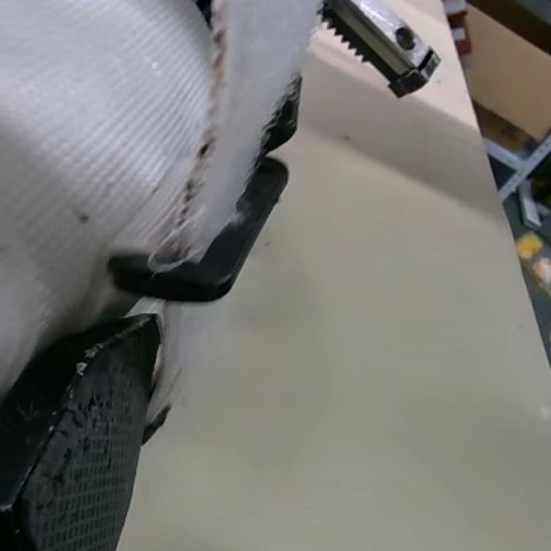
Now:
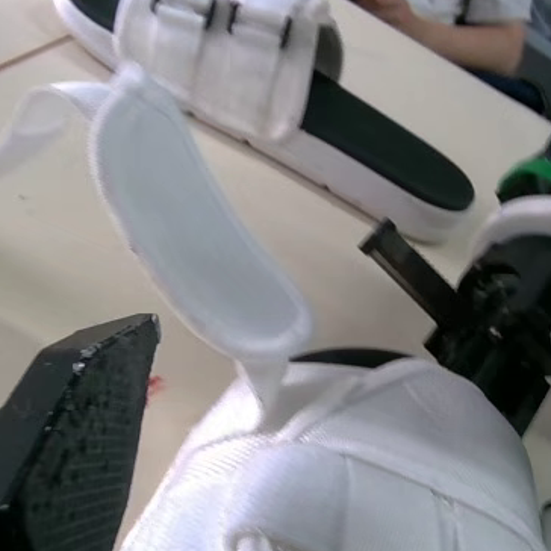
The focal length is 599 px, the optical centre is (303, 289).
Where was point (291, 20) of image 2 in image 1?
out of view
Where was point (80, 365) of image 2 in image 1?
on the gripper
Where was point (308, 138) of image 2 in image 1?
out of view
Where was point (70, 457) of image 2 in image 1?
on the gripper
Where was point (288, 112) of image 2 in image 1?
out of view
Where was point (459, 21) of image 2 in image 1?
out of view
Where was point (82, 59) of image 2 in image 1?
out of view
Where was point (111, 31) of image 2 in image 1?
out of view
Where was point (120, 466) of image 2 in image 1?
on the gripper
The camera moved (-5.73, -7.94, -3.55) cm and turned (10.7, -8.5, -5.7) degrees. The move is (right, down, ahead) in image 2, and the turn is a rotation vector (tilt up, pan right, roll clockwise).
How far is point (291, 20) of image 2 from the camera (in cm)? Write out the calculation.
Match in image 1: out of view, so can't triangulate
Estimated depth ~ 29.2 cm
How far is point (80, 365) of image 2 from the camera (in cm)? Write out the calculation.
Match in image 1: it moves with the camera, so can't triangulate
Estimated depth ~ 7.2 cm
